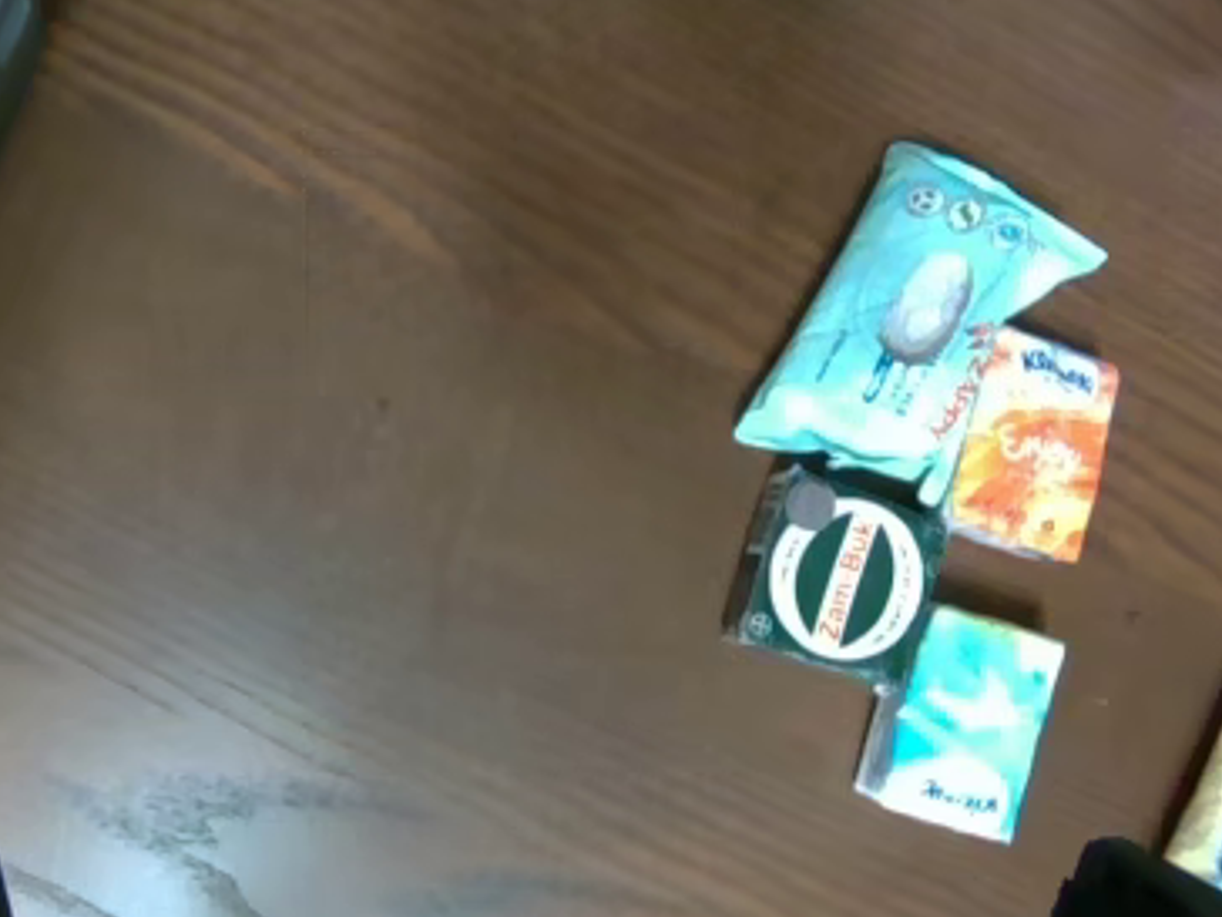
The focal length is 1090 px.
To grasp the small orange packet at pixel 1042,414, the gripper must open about 4.9 cm.
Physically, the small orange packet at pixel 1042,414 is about 7.5 cm in length.
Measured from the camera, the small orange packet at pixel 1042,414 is 38.0 cm away.
